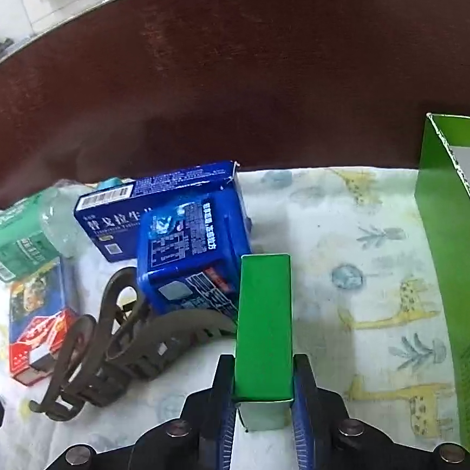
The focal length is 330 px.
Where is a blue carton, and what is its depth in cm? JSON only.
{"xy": [195, 244], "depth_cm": 15.3}
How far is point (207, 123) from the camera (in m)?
0.208
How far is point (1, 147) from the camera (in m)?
0.224
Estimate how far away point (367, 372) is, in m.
0.159
